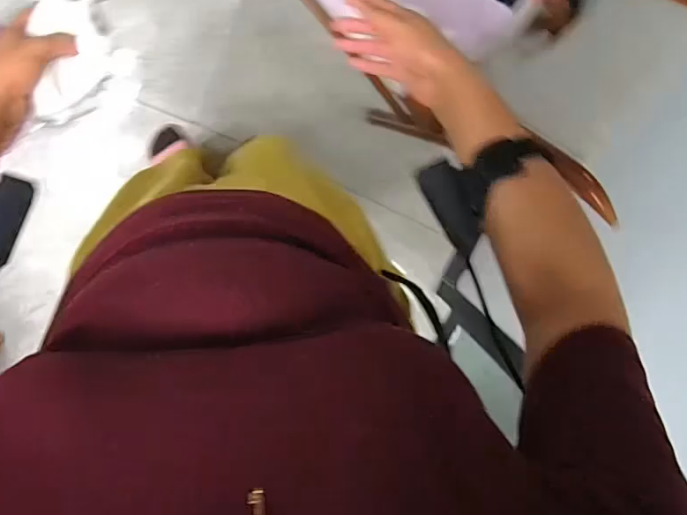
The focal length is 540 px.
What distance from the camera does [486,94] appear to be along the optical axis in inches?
16.92

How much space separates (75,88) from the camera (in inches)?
17.04

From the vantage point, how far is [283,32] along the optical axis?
1.20m

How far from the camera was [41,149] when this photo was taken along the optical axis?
113.3 cm

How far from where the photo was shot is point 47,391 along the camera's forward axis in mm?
234

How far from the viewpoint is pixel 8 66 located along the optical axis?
365mm

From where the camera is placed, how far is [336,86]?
1297 millimetres

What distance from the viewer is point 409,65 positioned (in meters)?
0.47

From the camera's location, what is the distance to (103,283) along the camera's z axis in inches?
12.51
